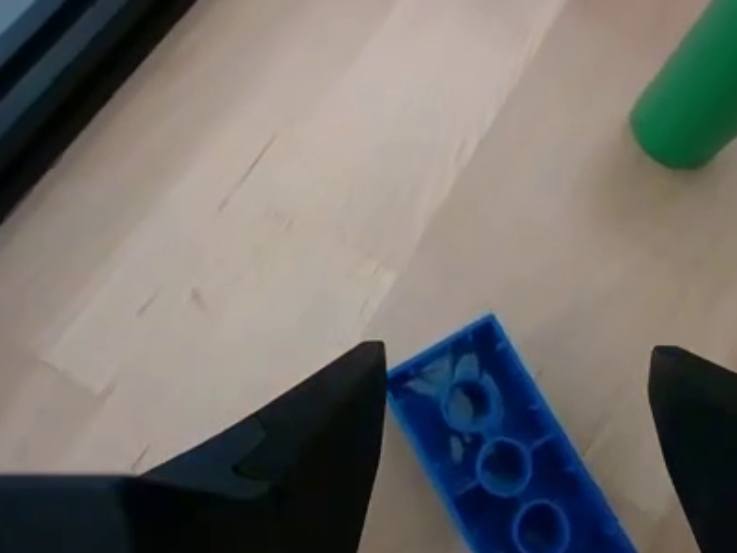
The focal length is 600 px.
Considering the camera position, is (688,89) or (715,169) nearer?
(688,89)

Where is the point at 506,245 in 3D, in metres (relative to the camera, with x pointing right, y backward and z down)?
(0.041, -0.171, -0.009)

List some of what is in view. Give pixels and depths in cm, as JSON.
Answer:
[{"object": "blue studded two-by-three plastic brick", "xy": [504, 478], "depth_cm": 13.0}]

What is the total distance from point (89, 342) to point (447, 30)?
140 millimetres

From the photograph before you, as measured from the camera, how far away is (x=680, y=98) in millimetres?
153

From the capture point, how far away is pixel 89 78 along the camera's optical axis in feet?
0.578

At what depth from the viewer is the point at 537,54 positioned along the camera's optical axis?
188 millimetres

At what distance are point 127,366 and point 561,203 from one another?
12.9cm

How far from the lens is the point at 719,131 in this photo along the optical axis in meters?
0.154

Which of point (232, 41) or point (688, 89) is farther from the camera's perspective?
point (232, 41)

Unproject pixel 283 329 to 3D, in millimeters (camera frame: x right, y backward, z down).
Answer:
(-22, -166, 14)

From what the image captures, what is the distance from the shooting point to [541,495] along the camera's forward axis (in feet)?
0.429

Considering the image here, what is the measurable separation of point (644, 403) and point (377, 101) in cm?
11.9

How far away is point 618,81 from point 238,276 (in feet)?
0.440

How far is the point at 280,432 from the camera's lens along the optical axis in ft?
0.237

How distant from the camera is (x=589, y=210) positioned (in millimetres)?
173

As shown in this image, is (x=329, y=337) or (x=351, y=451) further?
(x=329, y=337)

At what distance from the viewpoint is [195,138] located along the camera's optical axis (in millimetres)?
182
